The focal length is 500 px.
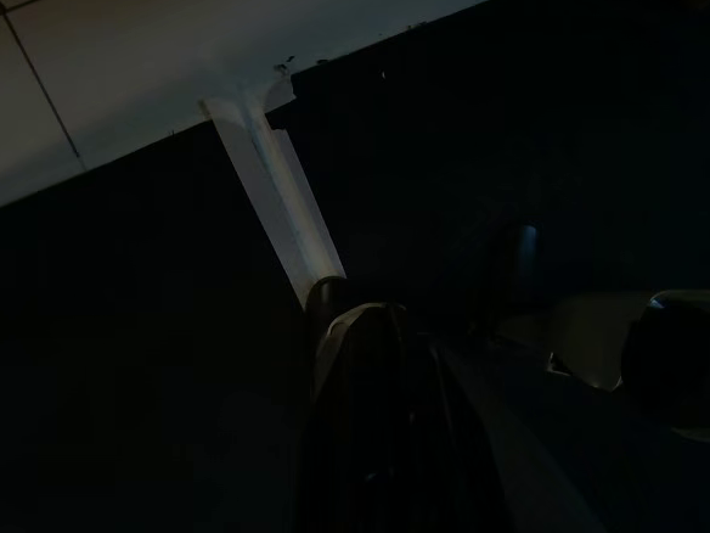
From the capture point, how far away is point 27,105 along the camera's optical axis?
1.939 ft

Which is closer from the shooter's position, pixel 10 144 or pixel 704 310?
pixel 704 310

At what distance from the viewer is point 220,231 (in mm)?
642

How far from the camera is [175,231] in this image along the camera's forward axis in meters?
0.63

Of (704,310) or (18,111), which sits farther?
(18,111)

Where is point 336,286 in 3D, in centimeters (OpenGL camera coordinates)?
(-2.7, -2.7, -67.2)

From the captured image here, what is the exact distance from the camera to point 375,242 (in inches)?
26.70

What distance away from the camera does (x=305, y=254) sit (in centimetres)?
66.7

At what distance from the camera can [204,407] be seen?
68.5cm

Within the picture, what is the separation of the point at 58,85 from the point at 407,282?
508 millimetres

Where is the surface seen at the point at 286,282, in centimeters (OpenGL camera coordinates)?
(-9.4, -2.2, -66.8)

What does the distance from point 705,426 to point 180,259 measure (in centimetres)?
57.0

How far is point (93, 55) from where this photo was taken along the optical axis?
1.939ft

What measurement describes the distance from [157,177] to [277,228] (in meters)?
0.16

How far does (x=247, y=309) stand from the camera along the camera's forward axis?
0.67 m

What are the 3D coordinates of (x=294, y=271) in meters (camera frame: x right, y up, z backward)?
(-0.083, -0.008, -0.668)

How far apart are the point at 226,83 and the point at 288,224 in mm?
193

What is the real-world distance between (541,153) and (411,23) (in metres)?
0.25

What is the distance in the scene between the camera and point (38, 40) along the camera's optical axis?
58.2 centimetres

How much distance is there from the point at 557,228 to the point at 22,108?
0.72m
